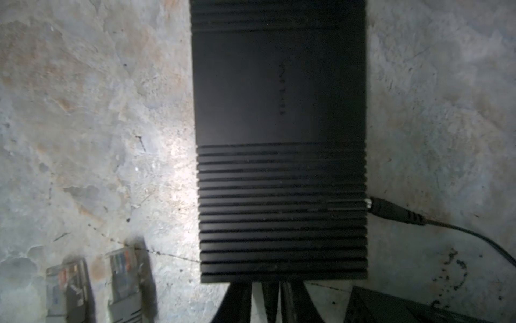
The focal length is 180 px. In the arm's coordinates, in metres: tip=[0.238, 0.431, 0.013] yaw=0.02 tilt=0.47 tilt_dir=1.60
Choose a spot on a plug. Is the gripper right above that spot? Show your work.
Plug: pixel (391, 210)
Spot straight below the gripper: (263, 258)
Offset right in the picture ≈ 0.064 m
Offset up in the picture ≈ 0.026 m
Picture right, in the arm's axes = (cos(yaw), sin(yaw)) = (cos(0.02), sin(0.02)) = (1.000, 0.020)
Picture up, in the arm's axes = (-sin(yaw), cos(yaw)) = (-0.020, 1.000)
Move = offset right × picture right + offset up × picture up = 0.064 × (1.000, 0.020) + 0.026 × (-0.020, 1.000) = (0.063, 0.027) m
Goal = tip + move = (0.238, 0.431) + (0.063, 0.027) = (0.301, 0.458) m
Length of the move = √(0.063² + 0.027²) = 0.069 m
Lined up (within 0.02 m)? 0.069 ≥ 0.02, so no
